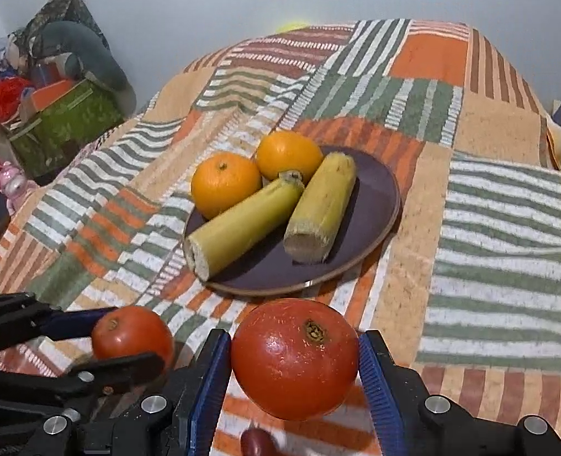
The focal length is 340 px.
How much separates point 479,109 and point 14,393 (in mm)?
510

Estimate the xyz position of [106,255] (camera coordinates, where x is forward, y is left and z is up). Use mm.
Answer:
(338, 190, -26)

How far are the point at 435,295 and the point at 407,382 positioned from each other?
149 millimetres

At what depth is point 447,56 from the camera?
459 mm

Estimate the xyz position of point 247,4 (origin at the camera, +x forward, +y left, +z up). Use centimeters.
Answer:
(114.1, 13.6, 89.0)

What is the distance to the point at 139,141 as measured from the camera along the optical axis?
512 millimetres

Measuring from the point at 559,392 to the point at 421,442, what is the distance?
13.8cm

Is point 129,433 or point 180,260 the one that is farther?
point 180,260

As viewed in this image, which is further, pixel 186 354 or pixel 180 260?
pixel 180 260

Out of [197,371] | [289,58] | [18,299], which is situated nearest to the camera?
[197,371]

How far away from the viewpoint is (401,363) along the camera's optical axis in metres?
0.18

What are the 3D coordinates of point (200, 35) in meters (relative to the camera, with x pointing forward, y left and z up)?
(1.273, 0.344, 0.829)

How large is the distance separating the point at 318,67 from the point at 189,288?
0.39 m

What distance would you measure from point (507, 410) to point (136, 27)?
5.647ft

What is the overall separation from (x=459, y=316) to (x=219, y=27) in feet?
4.67

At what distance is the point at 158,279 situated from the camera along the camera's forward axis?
0.936 feet

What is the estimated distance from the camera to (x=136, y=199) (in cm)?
38.9

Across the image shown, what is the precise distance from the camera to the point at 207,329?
0.23m

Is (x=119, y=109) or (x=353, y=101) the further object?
(x=119, y=109)

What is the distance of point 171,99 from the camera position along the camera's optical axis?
56.4 centimetres

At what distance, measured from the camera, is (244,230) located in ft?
0.83

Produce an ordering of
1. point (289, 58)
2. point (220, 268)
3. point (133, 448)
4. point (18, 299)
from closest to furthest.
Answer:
point (133, 448) < point (18, 299) < point (220, 268) < point (289, 58)

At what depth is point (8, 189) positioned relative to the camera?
78.3 centimetres
